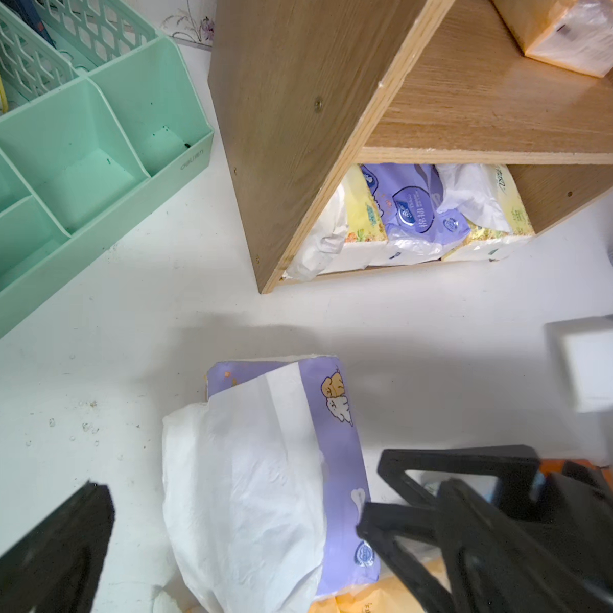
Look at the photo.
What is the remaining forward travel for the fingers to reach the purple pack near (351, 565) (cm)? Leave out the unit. 5.4
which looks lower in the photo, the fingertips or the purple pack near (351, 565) the purple pack near (351, 565)
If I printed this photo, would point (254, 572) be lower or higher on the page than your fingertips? lower
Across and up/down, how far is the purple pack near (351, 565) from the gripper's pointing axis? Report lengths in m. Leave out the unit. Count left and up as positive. -0.045, -0.135
